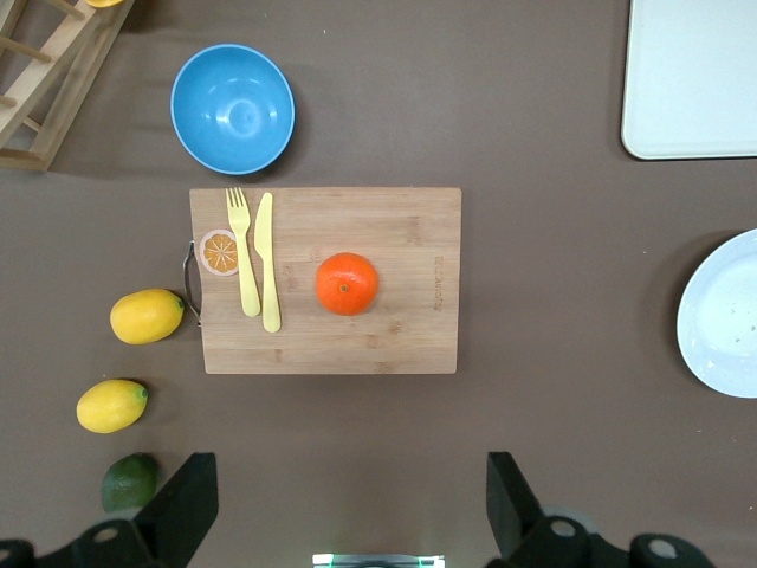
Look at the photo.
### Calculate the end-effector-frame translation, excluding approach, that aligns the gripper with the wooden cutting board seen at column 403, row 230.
36 mm to the right; 99 mm up.

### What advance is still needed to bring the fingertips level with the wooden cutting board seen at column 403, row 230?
407 mm.

